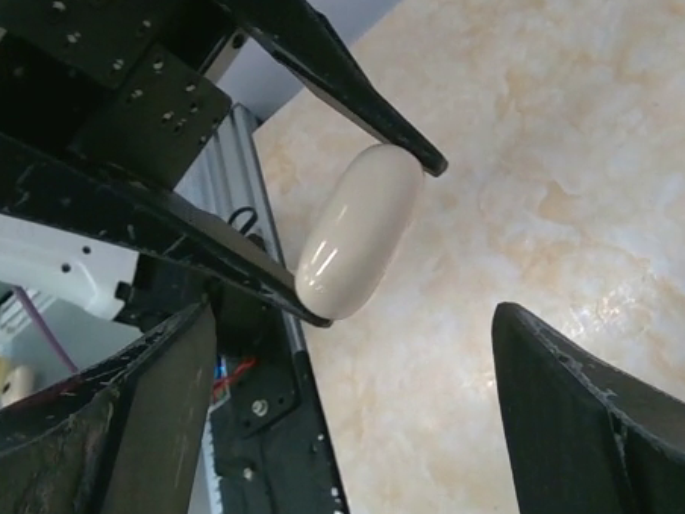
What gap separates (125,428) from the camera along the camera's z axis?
9.4 cm

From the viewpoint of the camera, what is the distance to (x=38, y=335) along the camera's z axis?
89.7 centimetres

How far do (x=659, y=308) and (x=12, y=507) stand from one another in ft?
1.317

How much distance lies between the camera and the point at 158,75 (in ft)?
0.650

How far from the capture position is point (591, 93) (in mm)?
485

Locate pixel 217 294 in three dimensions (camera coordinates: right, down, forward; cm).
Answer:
(-10.2, 3.1, 54.6)

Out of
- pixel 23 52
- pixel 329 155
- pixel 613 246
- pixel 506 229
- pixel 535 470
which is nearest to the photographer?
pixel 535 470

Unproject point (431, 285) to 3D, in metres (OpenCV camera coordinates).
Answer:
(0.070, 0.022, 0.515)

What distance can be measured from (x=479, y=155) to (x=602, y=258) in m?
0.145

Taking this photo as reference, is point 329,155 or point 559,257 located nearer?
point 559,257

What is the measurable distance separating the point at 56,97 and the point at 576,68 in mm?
425

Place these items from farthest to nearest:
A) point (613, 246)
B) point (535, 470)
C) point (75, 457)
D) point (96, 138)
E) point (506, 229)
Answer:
point (506, 229) > point (613, 246) > point (96, 138) > point (535, 470) > point (75, 457)

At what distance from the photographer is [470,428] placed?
449 millimetres

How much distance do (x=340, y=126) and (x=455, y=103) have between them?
0.136 m

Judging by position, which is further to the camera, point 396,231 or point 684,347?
point 684,347

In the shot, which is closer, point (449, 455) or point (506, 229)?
point (449, 455)

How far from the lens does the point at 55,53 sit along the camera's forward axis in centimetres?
16.7

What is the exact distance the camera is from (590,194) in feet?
1.489

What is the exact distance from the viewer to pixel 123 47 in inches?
7.15

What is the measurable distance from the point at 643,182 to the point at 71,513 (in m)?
0.432

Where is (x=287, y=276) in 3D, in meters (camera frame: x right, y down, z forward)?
(-0.017, 0.006, 0.206)

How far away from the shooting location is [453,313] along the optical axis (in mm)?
492

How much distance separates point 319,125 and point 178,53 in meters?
0.473
